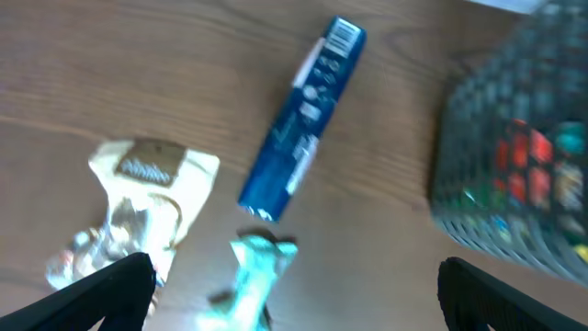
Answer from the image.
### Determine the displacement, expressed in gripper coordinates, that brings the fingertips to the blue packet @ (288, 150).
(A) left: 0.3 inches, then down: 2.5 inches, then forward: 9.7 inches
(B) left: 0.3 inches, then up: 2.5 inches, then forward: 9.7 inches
(A) left: 0.3 inches, then down: 2.5 inches, then forward: 9.7 inches

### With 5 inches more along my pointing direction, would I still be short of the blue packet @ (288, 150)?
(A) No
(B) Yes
(B) Yes

